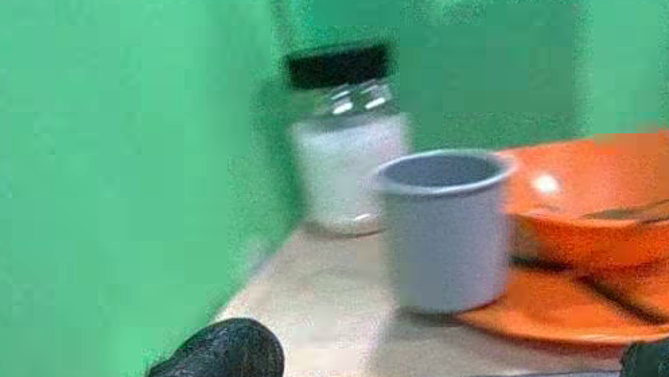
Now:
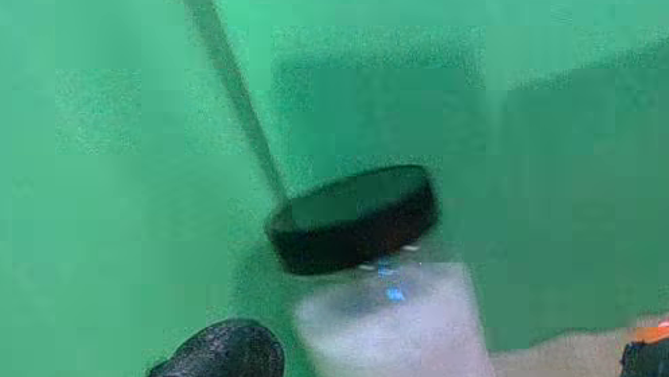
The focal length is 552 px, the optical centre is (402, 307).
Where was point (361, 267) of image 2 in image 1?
[336, 87]
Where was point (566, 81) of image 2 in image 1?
[485, 4]
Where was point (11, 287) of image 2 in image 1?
[148, 25]
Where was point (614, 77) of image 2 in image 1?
[515, 6]
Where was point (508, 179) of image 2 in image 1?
[442, 67]
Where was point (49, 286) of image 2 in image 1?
[163, 34]
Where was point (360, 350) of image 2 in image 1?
[327, 147]
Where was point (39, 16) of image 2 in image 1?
out of view
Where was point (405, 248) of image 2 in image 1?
[366, 82]
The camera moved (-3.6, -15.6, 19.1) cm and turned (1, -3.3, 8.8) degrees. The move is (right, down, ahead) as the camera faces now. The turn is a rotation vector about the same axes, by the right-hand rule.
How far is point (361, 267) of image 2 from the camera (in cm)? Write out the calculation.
In image 1: (336, 87)
Lens distortion: small
Without the rotation = (336, 87) rotated by (-1, 3.3, -8.8) degrees = (337, 110)
Parallax in y = 110 - 267 = -157 px
Pixels from centre = 110 - 307 = -197 px
Depth = (focal length * move down - pixels from centre * move ahead) / parallax = (552 * (-15.6) - (-197) * 19.1) / (-157) = (-8611.2 - (-3762.7)) / (-157) = -4848.5 / (-157) = 30.9 cm
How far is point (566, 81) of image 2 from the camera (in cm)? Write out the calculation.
In image 1: (485, 4)
Lens distortion: small
Without the rotation = (485, 4) rotated by (-1, 3.3, -8.8) degrees = (470, 3)
Parallax in x = 470 - 566 = -96 px
Pixels from centre = 470 - 402 = 68 px
Depth = (focal length * move right - pixels from centre * move ahead) / parallax = (552 * (-3.6) - 68 * 19.1) / (-96) = (-1987.2 - 1298.8) / (-96) = -3286 / (-96) = 34.2 cm
